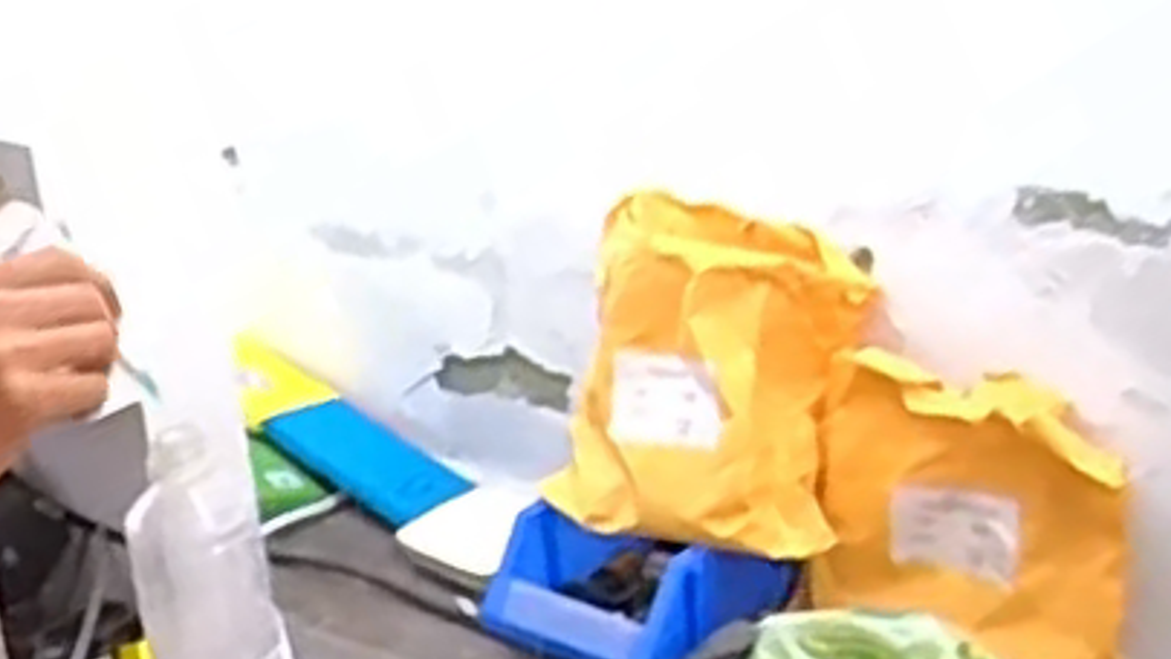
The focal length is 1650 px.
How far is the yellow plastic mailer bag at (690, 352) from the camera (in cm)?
94.2
